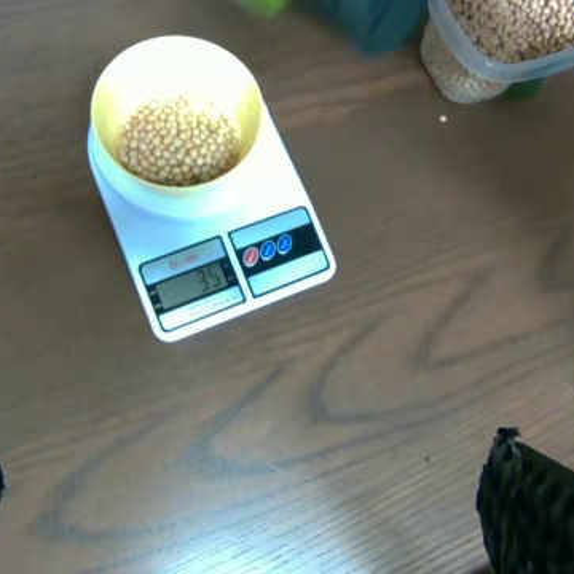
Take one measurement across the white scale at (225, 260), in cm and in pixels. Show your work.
Physical size ≈ 14.9 cm
Edges: (120, 240), (295, 171)
Size in the image = √((295 - 120)² + (240 - 171)²) = 188 px
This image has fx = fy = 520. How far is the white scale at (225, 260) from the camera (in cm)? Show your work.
Distance = focal length · physical size / size in the image = 520 · 14.9 / 188 = 41.2 cm
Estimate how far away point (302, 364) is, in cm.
40.3
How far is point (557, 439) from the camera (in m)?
0.409
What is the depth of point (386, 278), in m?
0.429
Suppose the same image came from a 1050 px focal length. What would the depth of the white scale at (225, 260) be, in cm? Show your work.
Distance = focal length · physical size / size in the image = 1050 · 14.9 / 188 = 83.2 cm
